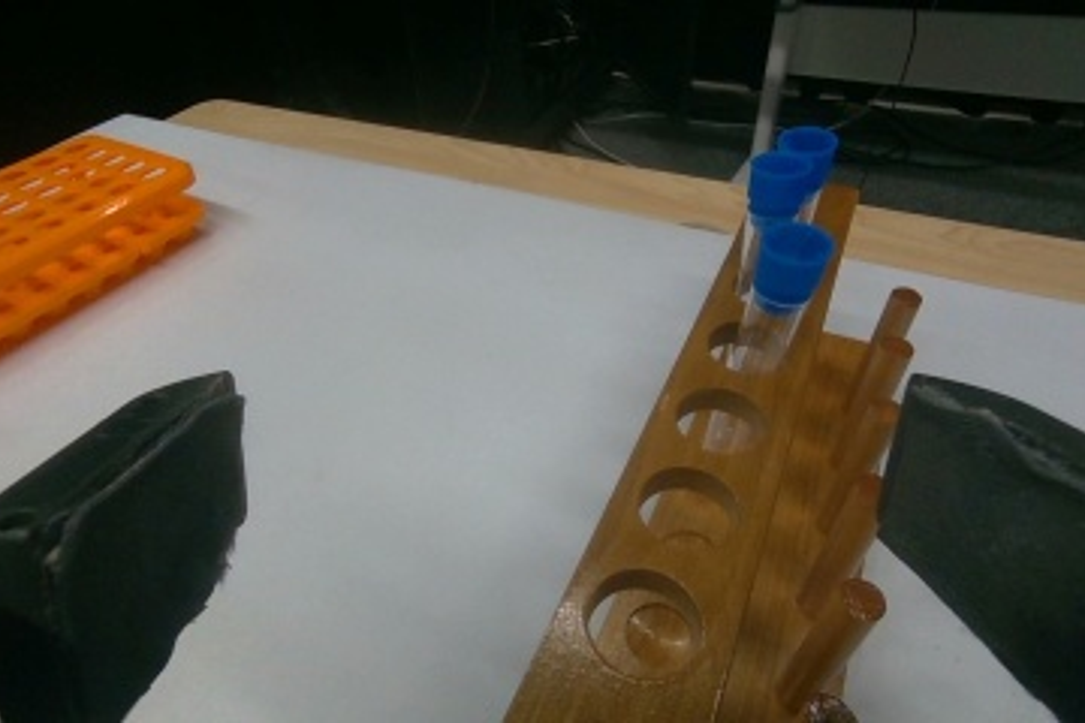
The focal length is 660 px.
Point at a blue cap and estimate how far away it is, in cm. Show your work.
Position in the image: (797, 248)
Edges: (786, 305), (800, 225)
Apparent span = √((800 − 786)² + (305 − 225)²) = 81 px
Actual span ≈ 2.0 cm
Distance from the camera = focal length × actual span ÷ apparent span = 660 × 2.0 ÷ 81 = 16.3 cm
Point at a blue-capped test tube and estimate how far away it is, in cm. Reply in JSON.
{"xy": [812, 143], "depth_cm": 19.6}
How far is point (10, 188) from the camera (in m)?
0.406
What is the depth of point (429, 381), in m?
0.313
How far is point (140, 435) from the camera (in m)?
0.070
